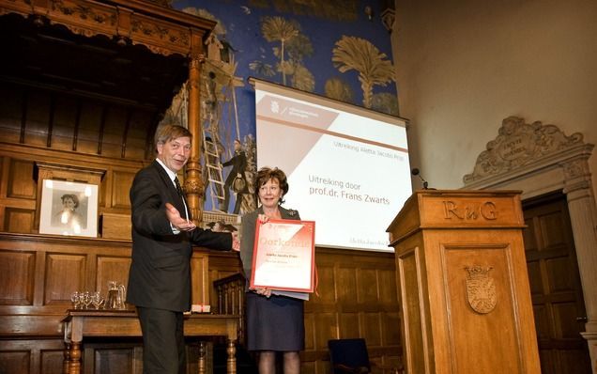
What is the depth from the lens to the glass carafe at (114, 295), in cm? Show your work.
Opposite edges: (115, 281), (115, 310)
Real size across the line of sight ≈ 22.3 cm
Size in the image = 310 - 281 = 29 px
Focal length ≈ 560 px
Depth = focal length × real size / size in the image = 560 × 22.3 / 29 = 430.6 cm
